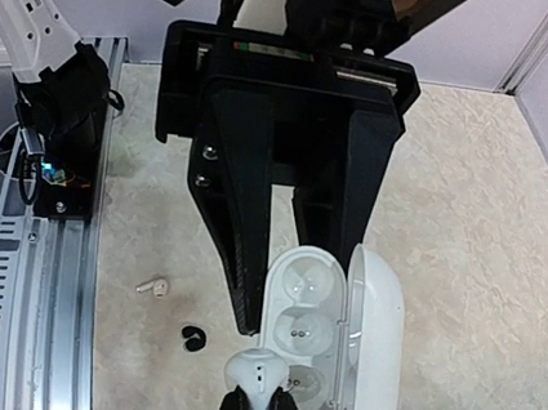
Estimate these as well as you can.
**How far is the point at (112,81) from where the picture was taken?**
Looks like 0.572 metres.

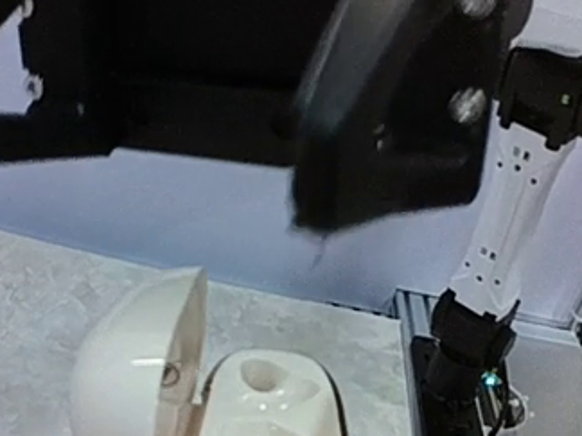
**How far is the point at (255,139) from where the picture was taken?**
Looks like 0.146 metres.

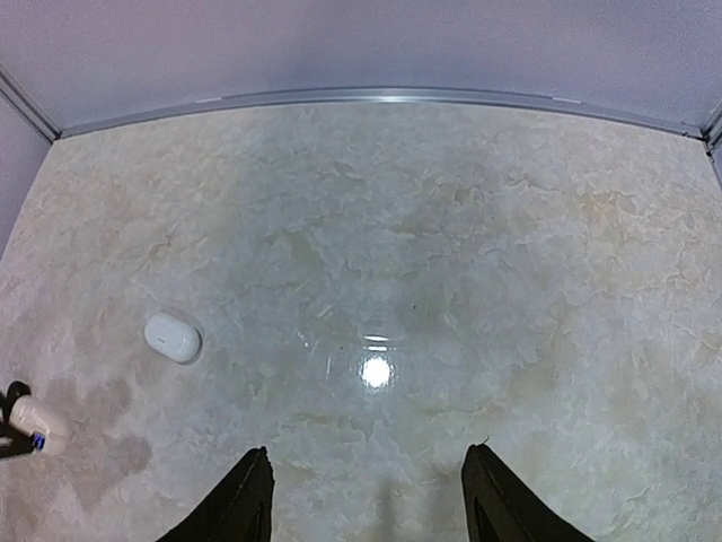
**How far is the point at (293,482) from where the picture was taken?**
Looks like 0.301 metres.

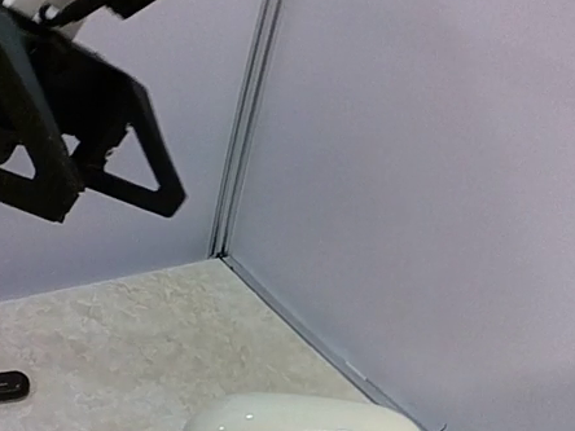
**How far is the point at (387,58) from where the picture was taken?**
Looks like 0.572 metres.

